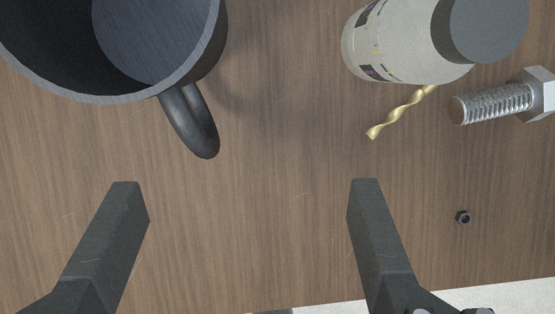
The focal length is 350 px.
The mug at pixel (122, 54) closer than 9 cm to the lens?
no
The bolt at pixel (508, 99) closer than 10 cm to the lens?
no
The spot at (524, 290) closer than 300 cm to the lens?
yes
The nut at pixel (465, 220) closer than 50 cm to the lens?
yes
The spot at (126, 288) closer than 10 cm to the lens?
no
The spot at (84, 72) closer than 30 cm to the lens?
yes
